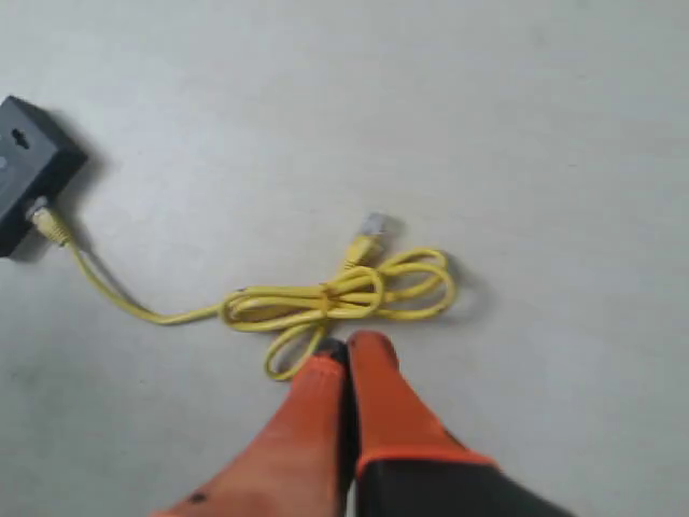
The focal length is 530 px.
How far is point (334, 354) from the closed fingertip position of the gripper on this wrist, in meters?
0.018

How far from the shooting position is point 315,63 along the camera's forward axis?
30.3cm

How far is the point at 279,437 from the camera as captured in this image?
0.257 feet

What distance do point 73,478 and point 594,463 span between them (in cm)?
28.7

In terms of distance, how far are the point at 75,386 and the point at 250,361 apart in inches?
4.41

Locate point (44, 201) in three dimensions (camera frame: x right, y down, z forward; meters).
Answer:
(-0.175, -0.020, 0.314)

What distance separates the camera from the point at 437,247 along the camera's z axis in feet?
0.922

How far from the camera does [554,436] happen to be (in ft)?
0.858

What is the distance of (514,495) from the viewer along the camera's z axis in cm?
6.1

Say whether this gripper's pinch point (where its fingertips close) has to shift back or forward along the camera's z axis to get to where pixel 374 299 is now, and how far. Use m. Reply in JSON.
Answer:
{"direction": "forward", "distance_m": 0.141}

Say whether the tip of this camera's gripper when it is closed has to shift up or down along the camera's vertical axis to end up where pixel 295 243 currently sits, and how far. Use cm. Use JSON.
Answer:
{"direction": "up", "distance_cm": 3.0}

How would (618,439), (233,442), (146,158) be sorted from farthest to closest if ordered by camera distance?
(146,158)
(233,442)
(618,439)

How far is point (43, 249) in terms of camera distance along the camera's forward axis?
0.333 metres

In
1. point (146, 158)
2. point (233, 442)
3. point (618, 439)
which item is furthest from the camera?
point (146, 158)

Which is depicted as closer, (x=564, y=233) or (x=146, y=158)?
(x=564, y=233)

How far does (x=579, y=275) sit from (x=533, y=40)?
123 mm

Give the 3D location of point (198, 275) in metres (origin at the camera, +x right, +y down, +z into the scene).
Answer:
(-0.084, 0.022, 0.310)

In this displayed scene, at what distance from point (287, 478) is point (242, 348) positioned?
24.0 cm

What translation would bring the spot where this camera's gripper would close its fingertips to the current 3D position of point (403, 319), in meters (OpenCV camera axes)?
(0.029, 0.008, 0.146)

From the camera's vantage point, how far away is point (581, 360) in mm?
262

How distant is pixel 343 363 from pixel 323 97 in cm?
22.4

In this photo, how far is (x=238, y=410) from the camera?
0.297 metres

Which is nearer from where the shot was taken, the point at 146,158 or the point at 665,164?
the point at 665,164

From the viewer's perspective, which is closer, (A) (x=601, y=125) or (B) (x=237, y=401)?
(A) (x=601, y=125)

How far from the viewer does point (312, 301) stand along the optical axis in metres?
0.274

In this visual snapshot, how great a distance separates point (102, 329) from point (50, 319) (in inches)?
1.45

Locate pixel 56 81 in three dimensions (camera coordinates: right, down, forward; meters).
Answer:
(-0.182, -0.099, 0.341)
